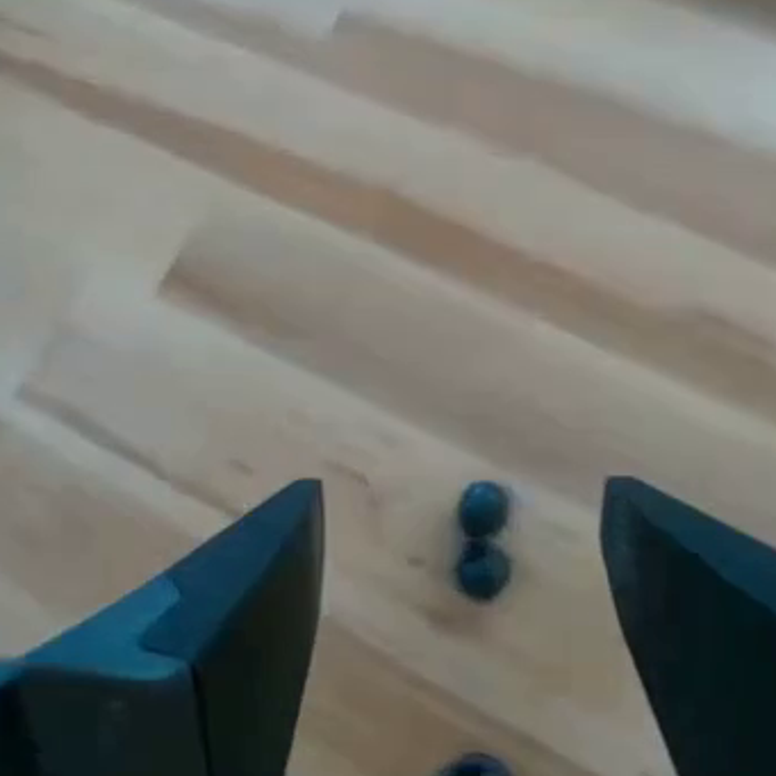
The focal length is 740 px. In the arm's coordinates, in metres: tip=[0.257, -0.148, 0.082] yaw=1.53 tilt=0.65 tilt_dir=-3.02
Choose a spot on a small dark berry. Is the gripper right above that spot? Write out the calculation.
Small dark berry: at (483, 570)
Going straight down, the gripper lands at: (485, 548)
Gap right in the image ~ -0.001 m
Gap up in the image ~ -0.006 m
Image right, in the arm's axes = (cos(yaw), sin(yaw)) = (cos(1.53), sin(1.53)) = (0.041, 0.999)
Image up, in the arm's axes = (-sin(yaw), cos(yaw)) = (-0.999, 0.041)
Move = gap right * image right + gap up * image up = -0.001 * (0.041, 0.999) + (-0.006) * (-0.999, 0.041) = (0.006, -0.001) m
Target = tip + move = (0.257, -0.148) + (0.006, -0.001) = (0.263, -0.149) m
Distance to move = sqrt(0.006**2 + (-0.001)**2) = 0.006 m
Lined up (within 0.02 m)? 0.006 < 0.02, so yes
